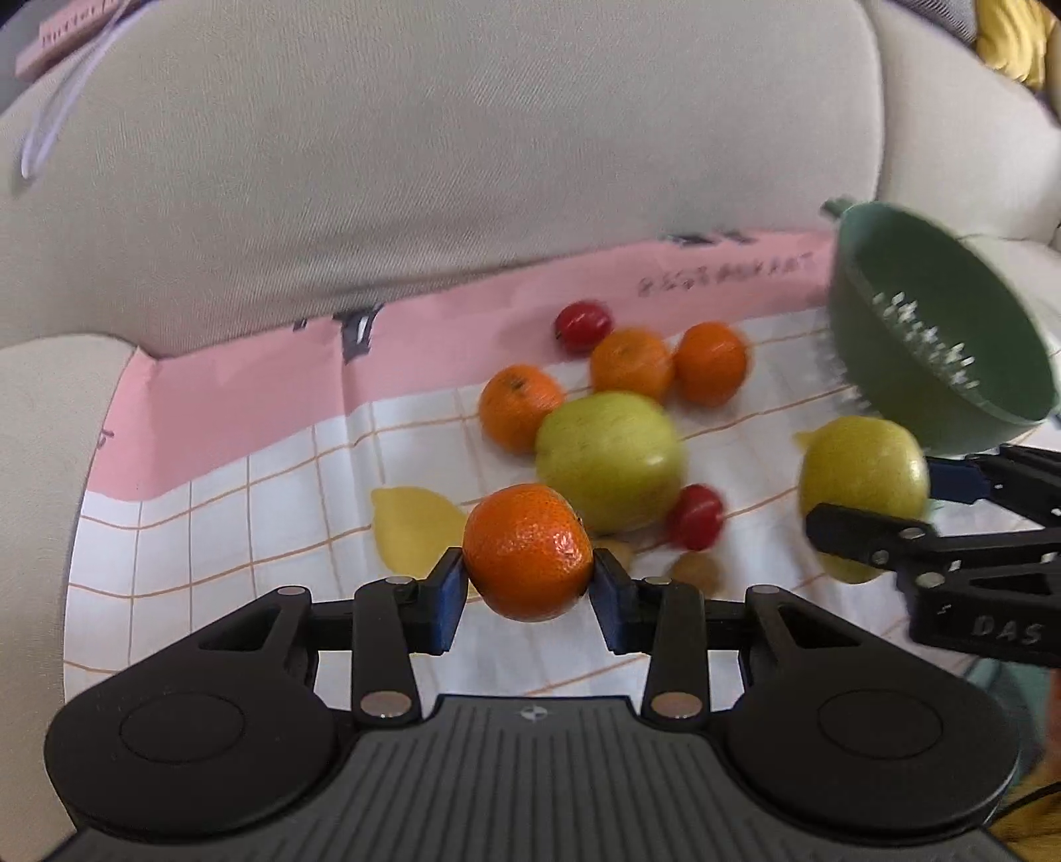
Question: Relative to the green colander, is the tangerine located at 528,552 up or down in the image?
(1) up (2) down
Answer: 2

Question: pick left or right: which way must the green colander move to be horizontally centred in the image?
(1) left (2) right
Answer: 1

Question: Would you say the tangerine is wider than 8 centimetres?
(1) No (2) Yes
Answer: 1

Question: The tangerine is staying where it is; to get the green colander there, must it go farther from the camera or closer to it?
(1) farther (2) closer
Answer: 2

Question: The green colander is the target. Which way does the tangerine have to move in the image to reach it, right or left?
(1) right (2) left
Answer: 1

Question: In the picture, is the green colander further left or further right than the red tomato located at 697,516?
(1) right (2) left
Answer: 1

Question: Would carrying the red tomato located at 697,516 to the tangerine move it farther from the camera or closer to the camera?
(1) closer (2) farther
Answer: 1

